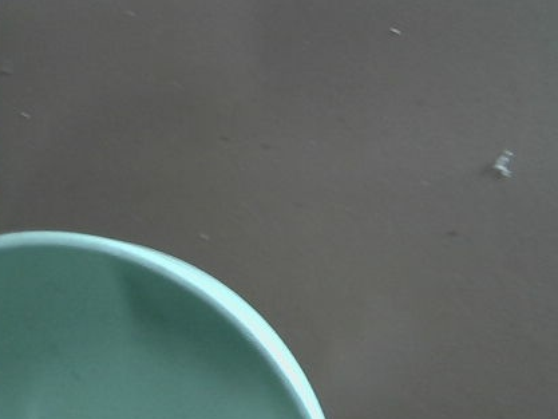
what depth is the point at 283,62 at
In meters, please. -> 0.228 meters.
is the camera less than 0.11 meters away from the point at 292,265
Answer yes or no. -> No.
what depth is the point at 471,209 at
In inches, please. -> 8.6 inches.
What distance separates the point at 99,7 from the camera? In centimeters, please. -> 24.4 centimeters.
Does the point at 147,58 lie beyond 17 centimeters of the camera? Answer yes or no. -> Yes.
